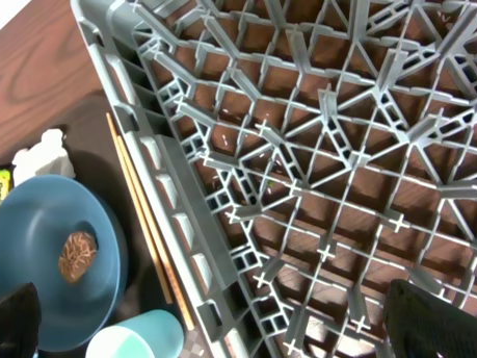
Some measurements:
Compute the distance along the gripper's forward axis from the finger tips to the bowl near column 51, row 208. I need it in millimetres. About 311 millimeters.
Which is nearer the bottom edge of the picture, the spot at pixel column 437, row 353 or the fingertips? The spot at pixel column 437, row 353.
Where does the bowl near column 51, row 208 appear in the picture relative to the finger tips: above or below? Above.
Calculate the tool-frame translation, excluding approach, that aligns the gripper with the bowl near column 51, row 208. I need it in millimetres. Left by 212 millimeters; down by 138 millimeters.
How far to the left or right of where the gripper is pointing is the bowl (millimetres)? Left by 212 millimeters.
